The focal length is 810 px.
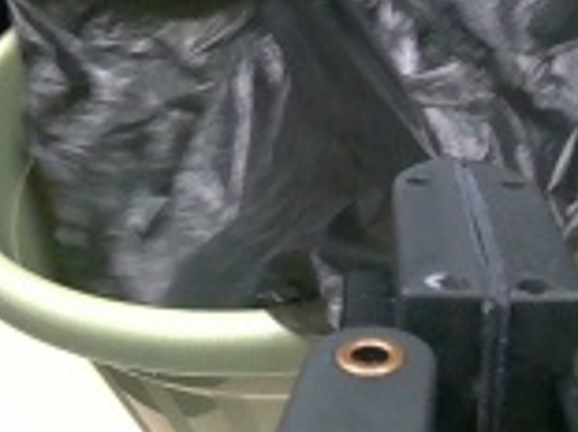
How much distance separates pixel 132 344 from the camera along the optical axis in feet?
0.54

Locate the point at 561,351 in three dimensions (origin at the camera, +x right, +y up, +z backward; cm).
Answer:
(2.7, -1.3, -7.7)

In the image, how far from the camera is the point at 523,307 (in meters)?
0.08

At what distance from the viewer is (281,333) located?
0.15 m

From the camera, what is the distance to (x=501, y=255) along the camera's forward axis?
8.5 cm

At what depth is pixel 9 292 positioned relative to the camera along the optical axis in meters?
0.18

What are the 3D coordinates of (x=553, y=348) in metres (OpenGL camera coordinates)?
(0.026, -0.013, -0.077)

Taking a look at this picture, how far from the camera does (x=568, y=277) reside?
80mm

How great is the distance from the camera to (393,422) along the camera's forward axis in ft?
0.21

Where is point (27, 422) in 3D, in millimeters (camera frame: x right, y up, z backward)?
(-121, -97, -404)

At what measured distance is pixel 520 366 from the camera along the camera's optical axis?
0.256ft

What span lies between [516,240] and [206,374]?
0.09 meters

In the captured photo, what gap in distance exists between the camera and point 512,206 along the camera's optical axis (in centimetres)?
9.8
